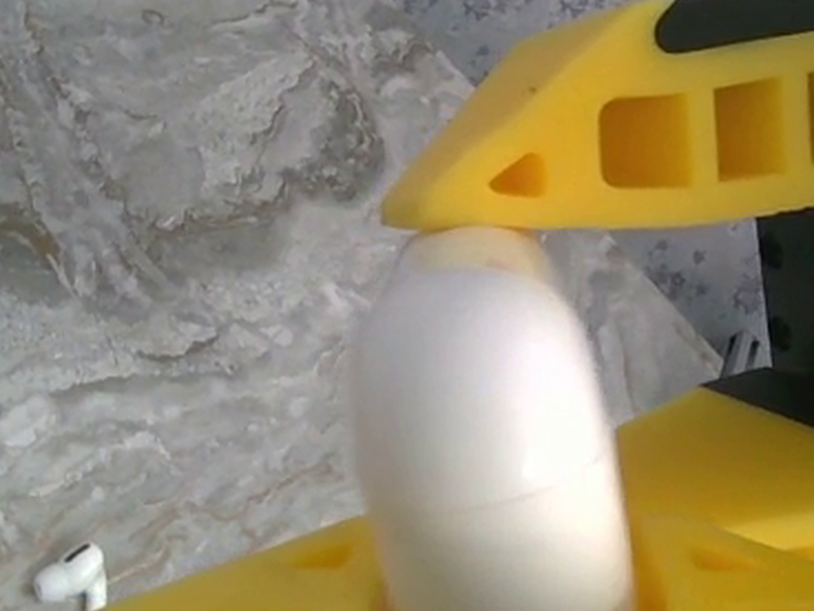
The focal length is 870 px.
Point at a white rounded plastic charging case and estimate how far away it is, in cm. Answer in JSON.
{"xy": [494, 501], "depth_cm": 6.4}
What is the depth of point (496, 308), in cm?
6.9
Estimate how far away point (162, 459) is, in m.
0.349
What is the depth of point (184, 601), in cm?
6.8
